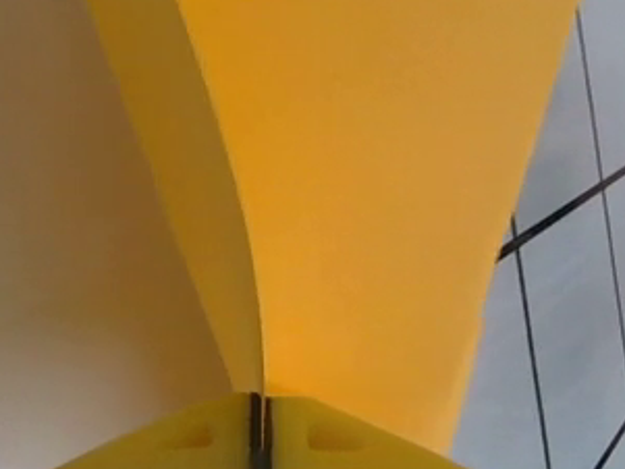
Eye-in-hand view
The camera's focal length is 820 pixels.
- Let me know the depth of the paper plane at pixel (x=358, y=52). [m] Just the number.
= 0.093
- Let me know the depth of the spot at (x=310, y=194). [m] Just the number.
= 0.100
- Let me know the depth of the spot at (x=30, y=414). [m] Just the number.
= 0.124
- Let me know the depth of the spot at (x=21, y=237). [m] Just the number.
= 0.123
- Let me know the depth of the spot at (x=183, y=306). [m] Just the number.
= 0.152
